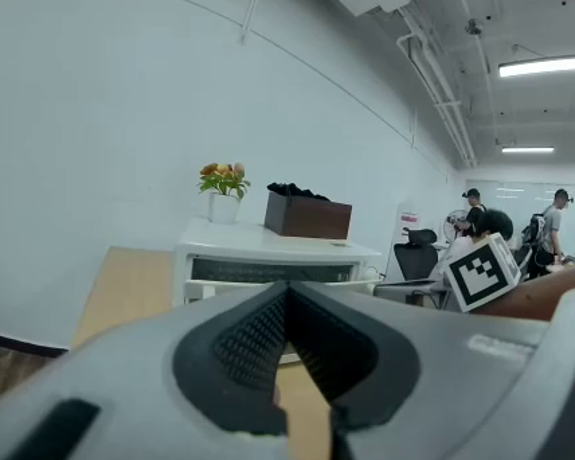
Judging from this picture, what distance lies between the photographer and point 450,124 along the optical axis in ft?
7.979

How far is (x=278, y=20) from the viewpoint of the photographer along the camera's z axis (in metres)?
0.970

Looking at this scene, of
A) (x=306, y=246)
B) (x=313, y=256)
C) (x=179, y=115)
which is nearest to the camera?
(x=313, y=256)

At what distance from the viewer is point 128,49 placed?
0.583m

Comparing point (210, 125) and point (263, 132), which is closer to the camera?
point (210, 125)

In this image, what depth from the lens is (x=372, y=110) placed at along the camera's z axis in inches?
68.39

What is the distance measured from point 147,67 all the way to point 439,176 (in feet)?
14.386

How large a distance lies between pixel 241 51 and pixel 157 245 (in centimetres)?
122.3

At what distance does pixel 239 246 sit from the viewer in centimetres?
33.2

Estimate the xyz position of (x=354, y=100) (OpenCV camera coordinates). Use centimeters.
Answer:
(62.2, -115.2, 154.8)

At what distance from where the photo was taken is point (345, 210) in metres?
0.539

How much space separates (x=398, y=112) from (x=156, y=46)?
2.547 m

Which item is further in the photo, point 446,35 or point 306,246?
point 446,35

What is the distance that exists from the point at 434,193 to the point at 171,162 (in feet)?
12.738

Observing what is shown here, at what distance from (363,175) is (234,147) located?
1270mm

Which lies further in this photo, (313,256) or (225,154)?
(225,154)

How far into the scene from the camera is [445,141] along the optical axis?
3275 millimetres

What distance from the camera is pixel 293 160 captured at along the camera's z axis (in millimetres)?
1309

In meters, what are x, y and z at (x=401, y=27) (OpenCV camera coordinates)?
(1.378, -2.252, 1.442)

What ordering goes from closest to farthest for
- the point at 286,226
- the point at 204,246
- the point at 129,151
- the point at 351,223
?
1. the point at 204,246
2. the point at 286,226
3. the point at 129,151
4. the point at 351,223

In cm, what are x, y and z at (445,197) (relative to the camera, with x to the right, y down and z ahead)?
(322.5, -53.5, 353.7)

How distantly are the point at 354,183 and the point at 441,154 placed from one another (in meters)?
2.912

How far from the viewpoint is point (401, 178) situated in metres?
2.274
